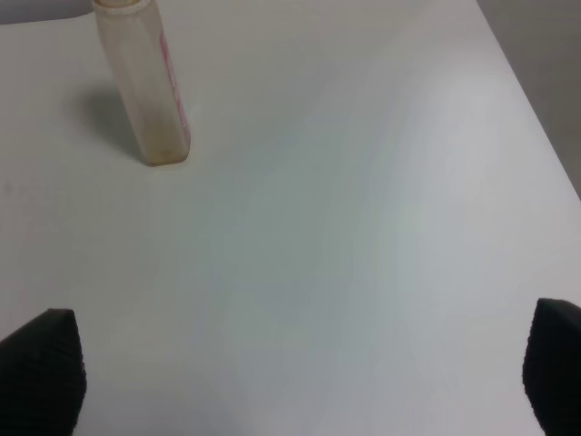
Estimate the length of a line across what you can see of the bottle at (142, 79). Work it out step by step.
True span ≈ 4.2 cm
Edge pixels: (117, 86), (172, 71)
Span in the image = sqrt((172 - 117)^2 + (86 - 71)^2) = 57 px
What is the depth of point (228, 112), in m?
0.506
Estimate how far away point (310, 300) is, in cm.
38.1
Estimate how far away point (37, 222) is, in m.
0.430
